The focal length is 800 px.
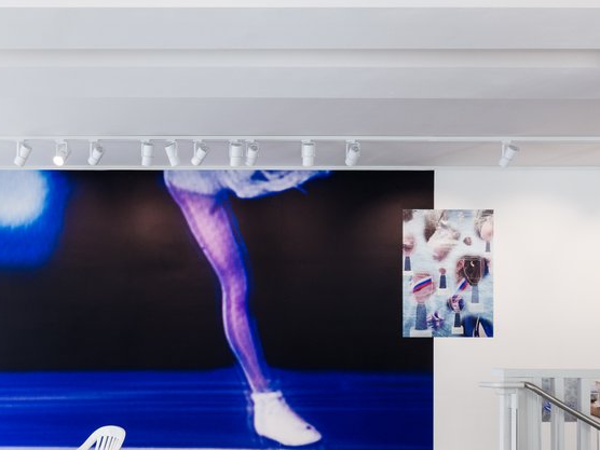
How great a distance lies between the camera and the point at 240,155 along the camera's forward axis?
809 cm

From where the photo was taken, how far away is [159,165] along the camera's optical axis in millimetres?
8511

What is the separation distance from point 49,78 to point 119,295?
12.5 ft

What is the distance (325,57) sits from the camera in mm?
4947

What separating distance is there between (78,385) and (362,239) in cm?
345

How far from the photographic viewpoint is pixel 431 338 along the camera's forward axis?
907 centimetres

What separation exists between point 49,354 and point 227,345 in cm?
192

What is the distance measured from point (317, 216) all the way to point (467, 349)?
84.0 inches

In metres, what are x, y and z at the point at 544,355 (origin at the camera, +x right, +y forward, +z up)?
(2.52, 9.20, -1.43)

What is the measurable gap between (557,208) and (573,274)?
72 cm

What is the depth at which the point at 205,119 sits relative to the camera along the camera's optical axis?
6.68 metres

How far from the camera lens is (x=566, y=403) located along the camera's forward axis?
7052mm

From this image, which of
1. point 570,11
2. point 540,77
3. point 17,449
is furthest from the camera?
point 17,449

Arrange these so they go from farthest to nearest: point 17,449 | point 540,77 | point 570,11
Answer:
point 17,449 → point 540,77 → point 570,11

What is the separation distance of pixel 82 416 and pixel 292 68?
4900 millimetres

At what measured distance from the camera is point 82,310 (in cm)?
836

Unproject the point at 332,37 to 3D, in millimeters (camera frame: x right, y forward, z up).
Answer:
(136, 4482, 958)

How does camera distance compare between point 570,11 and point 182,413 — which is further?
point 182,413

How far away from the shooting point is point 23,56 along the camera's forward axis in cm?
457

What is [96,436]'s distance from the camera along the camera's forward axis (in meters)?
5.17

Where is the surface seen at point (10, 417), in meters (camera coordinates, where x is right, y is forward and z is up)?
(-3.05, 7.99, -2.02)

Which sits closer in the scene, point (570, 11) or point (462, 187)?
point (570, 11)

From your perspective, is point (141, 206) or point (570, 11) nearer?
point (570, 11)
